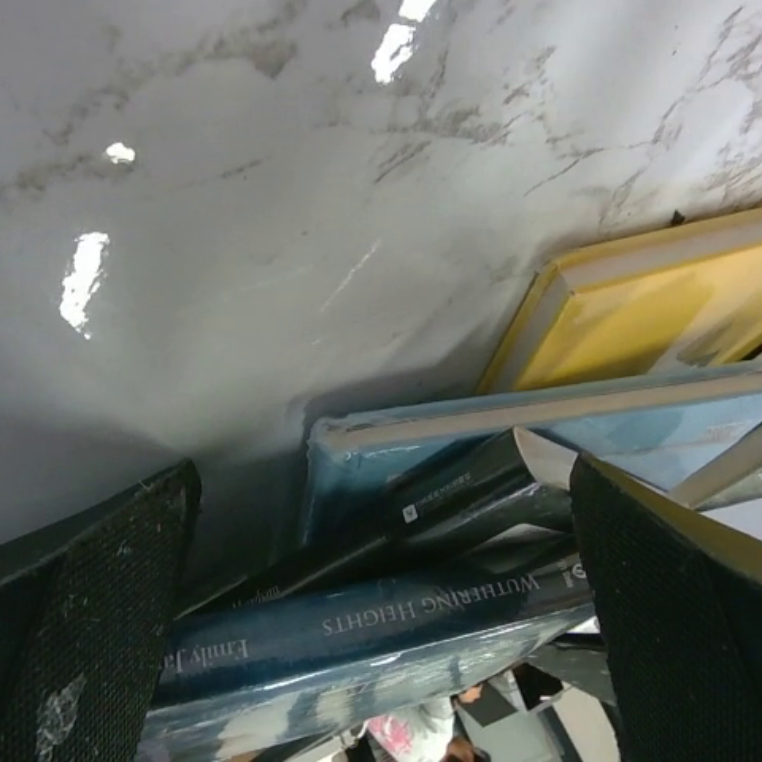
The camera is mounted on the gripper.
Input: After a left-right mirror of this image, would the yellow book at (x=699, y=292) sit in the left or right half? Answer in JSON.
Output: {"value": "left"}
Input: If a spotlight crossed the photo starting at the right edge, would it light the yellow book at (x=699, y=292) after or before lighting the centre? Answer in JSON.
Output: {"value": "before"}
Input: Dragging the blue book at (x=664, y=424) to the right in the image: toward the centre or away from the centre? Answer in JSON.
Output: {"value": "away from the centre"}
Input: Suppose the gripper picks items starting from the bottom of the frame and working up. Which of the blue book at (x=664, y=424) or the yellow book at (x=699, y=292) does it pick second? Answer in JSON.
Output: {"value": "the yellow book"}
